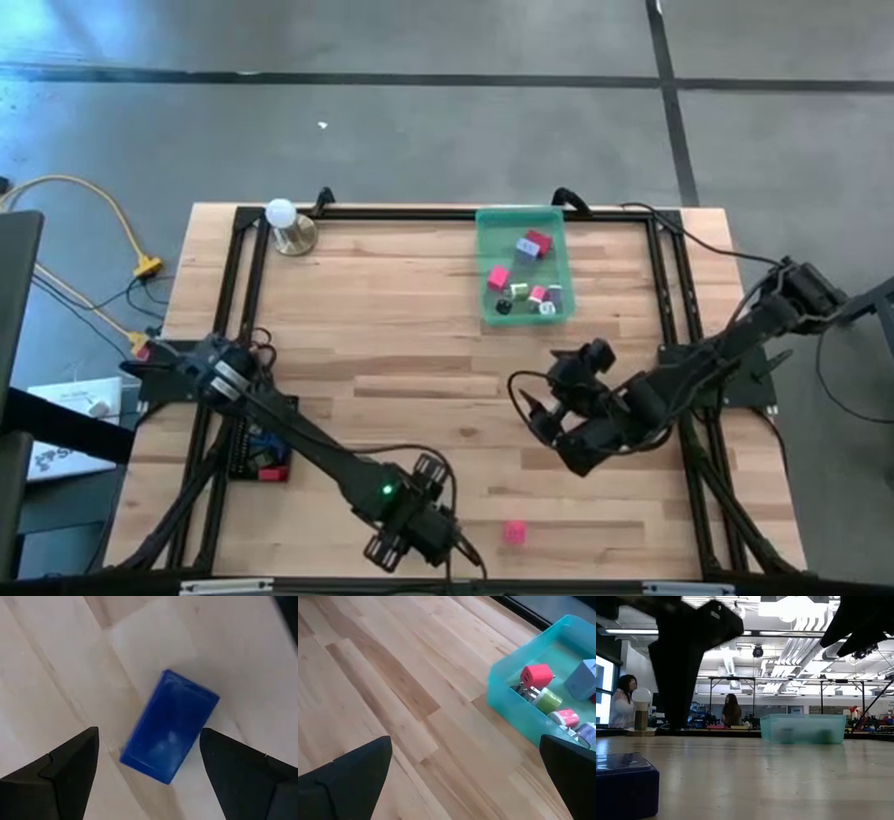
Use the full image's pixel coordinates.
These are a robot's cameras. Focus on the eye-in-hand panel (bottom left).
1. Estimate the camera's range to the blue rectangular block at (168, 725). No need to be exact. Write numbers in words.
One hundred twenty-five millimetres.
2. How broad is the blue rectangular block at (168, 725)? No need to be exact. Write numbers in words.
Thirty-five millimetres.
3. Please, the length of the blue rectangular block at (168, 725)? No need to be exact. Write numbers in words.
Sixty-two millimetres.
